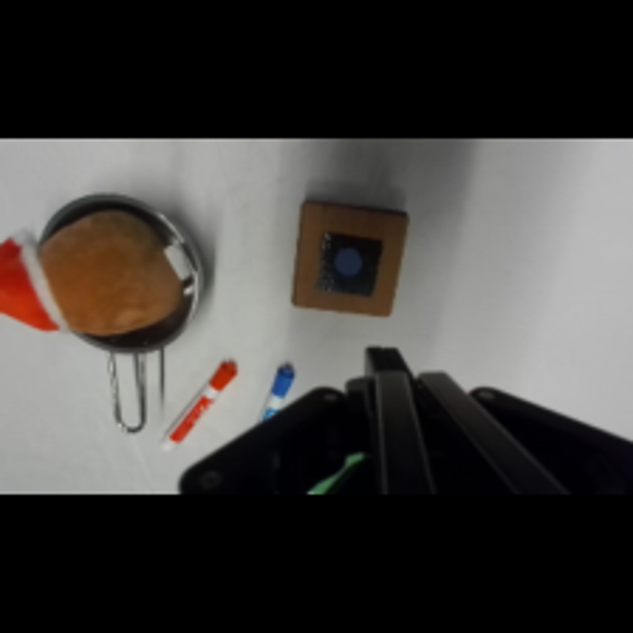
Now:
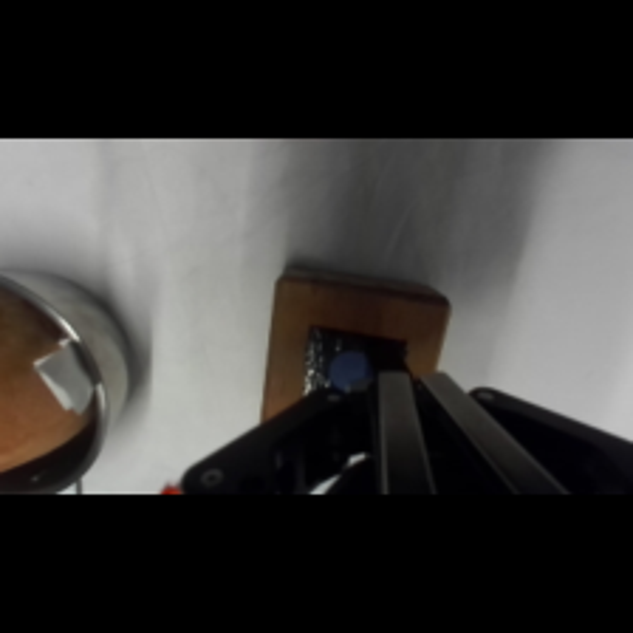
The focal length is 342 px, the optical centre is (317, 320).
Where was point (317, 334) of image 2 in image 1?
[327, 237]
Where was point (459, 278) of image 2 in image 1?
[419, 206]
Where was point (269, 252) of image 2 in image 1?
[294, 191]
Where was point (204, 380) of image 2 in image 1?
[251, 282]
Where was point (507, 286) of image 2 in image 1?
[450, 211]
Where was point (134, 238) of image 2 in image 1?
[205, 183]
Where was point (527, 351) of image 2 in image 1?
[465, 256]
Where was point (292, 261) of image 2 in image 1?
[309, 196]
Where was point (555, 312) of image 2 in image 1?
[482, 228]
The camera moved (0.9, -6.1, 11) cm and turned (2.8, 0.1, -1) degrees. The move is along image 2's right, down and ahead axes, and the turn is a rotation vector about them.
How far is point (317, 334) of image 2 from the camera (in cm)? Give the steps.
In image 1: (327, 237)
Lens distortion: small
With the camera's turn undone = (327, 237) rotated by (-2.8, -0.1, 1) degrees = (328, 255)
Shift in y = 255 − 334 = -79 px
Pixels from centre = 255 − 320 = -65 px
Depth = (focal length × move down − pixels from centre × move ahead) ÷ shift = (342 × (-6.1) − (-65) × 11) ÷ (-79) = (-2086.2 − (-715)) ÷ (-79) = -1371.2 ÷ (-79) = 17.4 cm
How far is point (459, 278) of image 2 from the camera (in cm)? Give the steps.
In image 1: (419, 206)
Lens distortion: small
With the camera's turn undone = (419, 206) rotated by (-2.8, -0.1, 1) degrees = (419, 226)
Shift in y = 226 − 278 = -52 px
Pixels from centre = 226 − 320 = -94 px
Depth = (focal length × move down − pixels from centre × move ahead) ÷ shift = (342 × (-6.1) − (-94) × 11) ÷ (-52) = (-2086.2 − (-1034)) ÷ (-52) = -1052.2 ÷ (-52) = 20.2 cm
